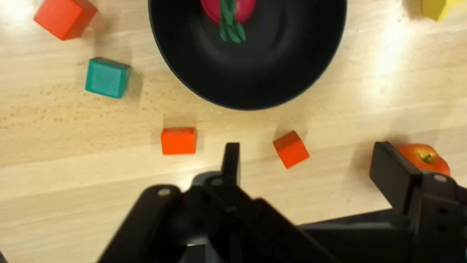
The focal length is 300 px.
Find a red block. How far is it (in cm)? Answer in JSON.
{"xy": [291, 150], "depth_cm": 35.4}
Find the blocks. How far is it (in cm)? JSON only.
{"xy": [106, 79], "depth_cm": 29.6}
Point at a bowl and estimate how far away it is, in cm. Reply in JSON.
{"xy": [258, 77], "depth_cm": 32.5}
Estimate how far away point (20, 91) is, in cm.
31.3
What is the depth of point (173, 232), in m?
0.110
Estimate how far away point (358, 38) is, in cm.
34.4
